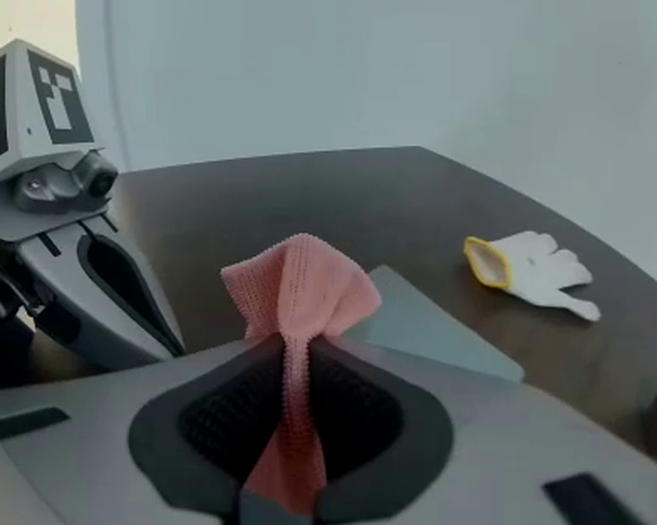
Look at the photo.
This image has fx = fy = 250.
Which lies at the greater depth: the cloth near (x=292, y=291) or the spot at pixel (x=431, y=202)?
Answer:
spot at pixel (x=431, y=202)
Depth check: is the spot at pixel (x=384, y=282) in front of the spot at pixel (x=458, y=274) from the camera's point of view?
Answer:
yes
Tell me the distance from the viewpoint to the notebook near (x=444, y=339). (Unit: meters)
Answer:
0.197
How much further from the camera does the spot at pixel (x=404, y=51) appear to be than the spot at pixel (x=367, y=176)? (Unit: meters)
Answer:
0.165
What is the true 3D distance from the cloth near (x=292, y=291) to the notebook near (x=444, y=339)? (Unit: meters)
Answer:
0.143
